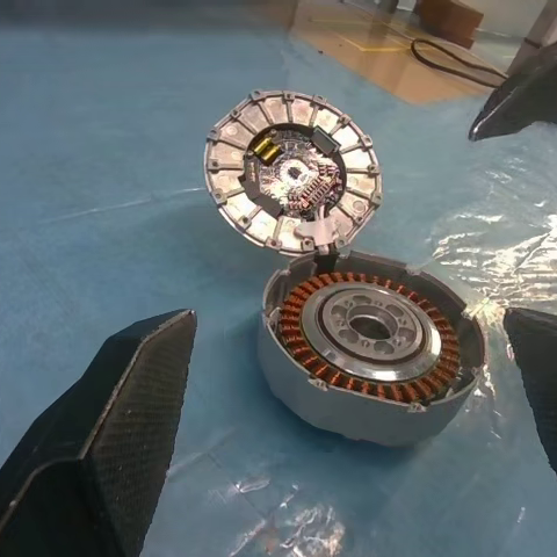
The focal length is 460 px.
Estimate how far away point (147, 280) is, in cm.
22.9
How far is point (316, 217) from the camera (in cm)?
23.0
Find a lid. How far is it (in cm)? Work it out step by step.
Position in the image: (291, 167)
Endpoints: (231, 111), (355, 235)
Size in pixels = sqrt((355 - 231)^2 + (235 - 111)^2) = 175 px
Actual size: about 8.8 cm
Depth = focal length * actual size / size in pixels = 460 * 8.8 / 175 = 23.1 cm
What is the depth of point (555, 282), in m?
0.33
